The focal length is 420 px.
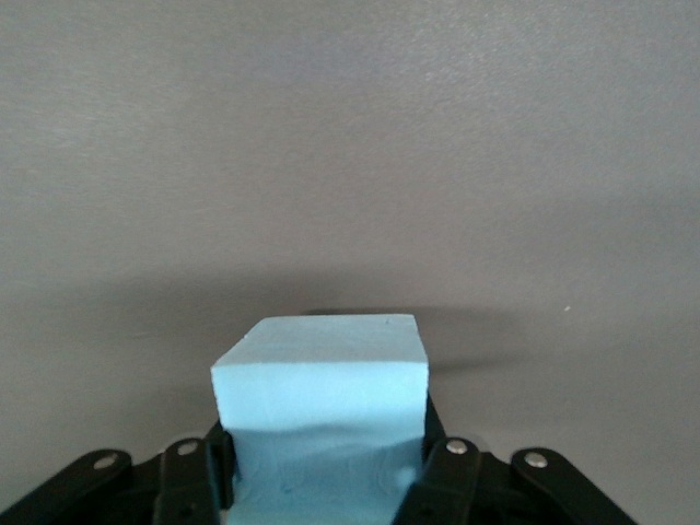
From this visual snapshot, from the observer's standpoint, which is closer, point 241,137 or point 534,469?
point 534,469

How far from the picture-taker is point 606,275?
0.617 ft

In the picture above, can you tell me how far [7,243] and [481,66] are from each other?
0.713 ft

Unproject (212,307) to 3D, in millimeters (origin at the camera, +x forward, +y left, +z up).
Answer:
(192, 63, -20)

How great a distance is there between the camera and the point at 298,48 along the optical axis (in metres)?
0.17

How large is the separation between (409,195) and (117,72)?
0.13m

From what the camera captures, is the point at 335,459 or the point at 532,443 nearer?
the point at 335,459

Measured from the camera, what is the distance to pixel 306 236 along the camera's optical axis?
0.18 meters

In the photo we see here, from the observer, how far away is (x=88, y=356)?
197mm

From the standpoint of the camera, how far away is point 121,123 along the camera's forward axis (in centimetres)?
17.4

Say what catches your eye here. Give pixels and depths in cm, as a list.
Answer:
- blue block (318, 376): 12.3 cm

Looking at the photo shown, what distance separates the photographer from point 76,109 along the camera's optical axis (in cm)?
17.3

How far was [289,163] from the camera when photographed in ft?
0.58

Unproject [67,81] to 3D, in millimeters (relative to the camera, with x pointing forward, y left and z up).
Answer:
(171, 116, 74)

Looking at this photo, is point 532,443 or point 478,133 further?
point 532,443

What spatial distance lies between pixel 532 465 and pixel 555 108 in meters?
0.14

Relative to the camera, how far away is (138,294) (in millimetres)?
190

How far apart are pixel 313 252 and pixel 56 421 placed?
6.01 inches
